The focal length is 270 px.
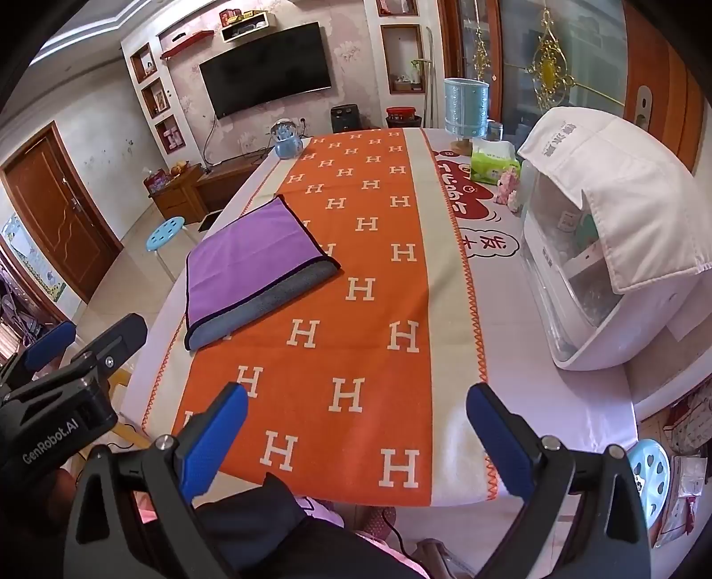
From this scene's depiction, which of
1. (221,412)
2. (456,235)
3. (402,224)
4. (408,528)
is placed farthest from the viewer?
(408,528)

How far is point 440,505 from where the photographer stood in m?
0.240

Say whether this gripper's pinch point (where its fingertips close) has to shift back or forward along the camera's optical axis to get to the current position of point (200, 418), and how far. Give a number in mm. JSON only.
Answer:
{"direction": "back", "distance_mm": 49}

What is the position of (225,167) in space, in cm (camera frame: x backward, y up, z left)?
(-212.0, 130.8, 124.7)

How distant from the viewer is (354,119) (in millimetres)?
1749

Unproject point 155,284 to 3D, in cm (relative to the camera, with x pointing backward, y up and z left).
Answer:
(-181.5, 17.7, 168.2)

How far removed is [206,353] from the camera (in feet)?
1.316

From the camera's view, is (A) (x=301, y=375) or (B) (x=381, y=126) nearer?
(A) (x=301, y=375)

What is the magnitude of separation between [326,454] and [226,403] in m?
0.241

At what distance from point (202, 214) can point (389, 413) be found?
8.927 ft

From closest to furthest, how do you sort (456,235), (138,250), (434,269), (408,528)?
(434,269) → (456,235) → (408,528) → (138,250)

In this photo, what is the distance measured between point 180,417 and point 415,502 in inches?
14.07

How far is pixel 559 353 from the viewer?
0.977 ft

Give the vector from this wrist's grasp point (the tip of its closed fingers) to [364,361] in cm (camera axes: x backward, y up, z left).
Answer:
(-22.9, -3.8, -0.9)

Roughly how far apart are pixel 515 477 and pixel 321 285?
41.6 centimetres

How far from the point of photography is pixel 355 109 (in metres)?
1.719

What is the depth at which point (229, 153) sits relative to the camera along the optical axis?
2.215m

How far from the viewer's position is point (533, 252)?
330 mm

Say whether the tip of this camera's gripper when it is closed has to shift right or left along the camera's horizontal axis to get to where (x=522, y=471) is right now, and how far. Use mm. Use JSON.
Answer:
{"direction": "right", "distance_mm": 50}

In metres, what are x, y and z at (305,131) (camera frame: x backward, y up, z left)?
(-2.060, 1.574, 0.461)

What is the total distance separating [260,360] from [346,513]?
0.807m

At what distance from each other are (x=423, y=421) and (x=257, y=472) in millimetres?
217

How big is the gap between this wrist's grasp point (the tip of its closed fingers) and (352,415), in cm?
21.1

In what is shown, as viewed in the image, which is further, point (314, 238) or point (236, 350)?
point (314, 238)

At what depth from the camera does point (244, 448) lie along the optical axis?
0.987 feet

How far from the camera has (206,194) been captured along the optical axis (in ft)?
7.193

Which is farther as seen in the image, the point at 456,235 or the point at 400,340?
the point at 456,235
